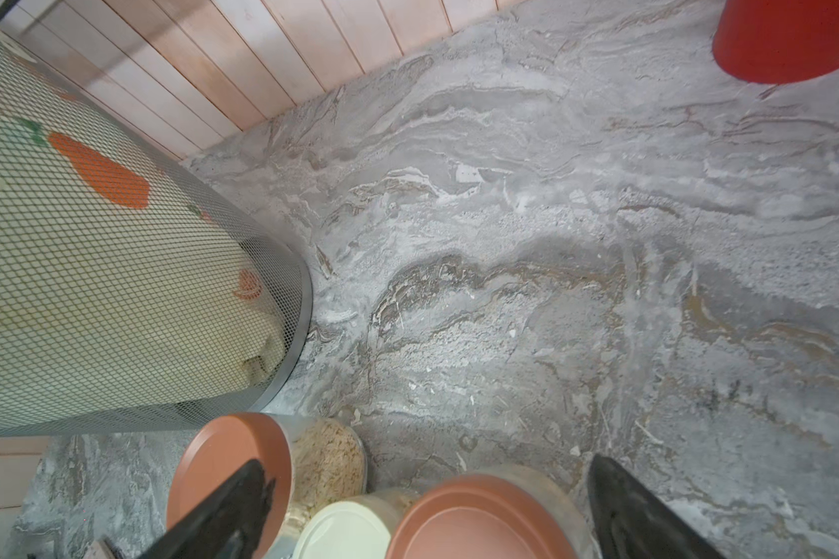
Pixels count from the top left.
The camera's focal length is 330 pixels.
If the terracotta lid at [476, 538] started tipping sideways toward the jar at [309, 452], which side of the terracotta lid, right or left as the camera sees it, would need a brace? left
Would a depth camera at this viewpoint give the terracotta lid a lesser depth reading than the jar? yes
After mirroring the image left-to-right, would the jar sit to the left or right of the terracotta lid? right
